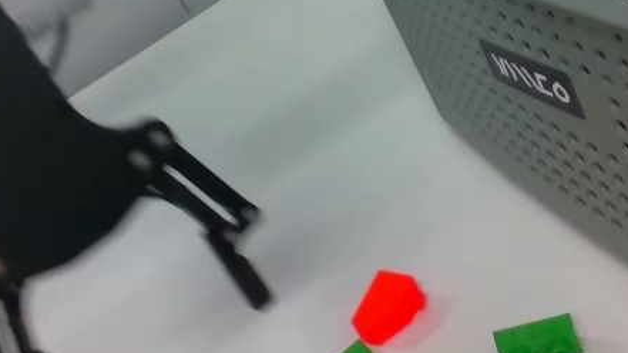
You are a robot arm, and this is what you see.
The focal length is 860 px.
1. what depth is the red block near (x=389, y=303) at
About 40.0 cm from the camera.
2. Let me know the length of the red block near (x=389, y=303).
That's around 3.7 cm.
